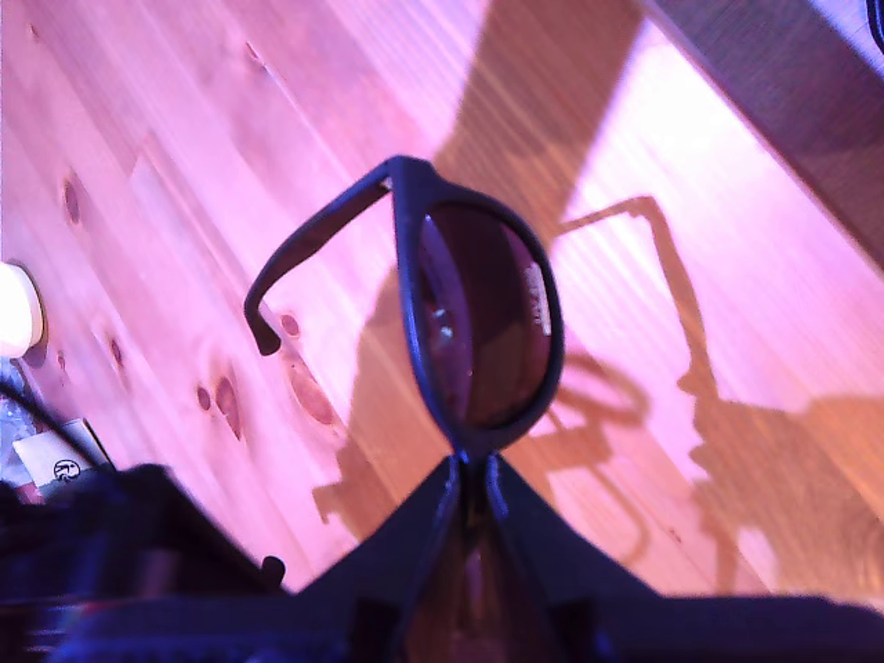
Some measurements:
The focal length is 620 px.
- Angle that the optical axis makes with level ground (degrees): 50
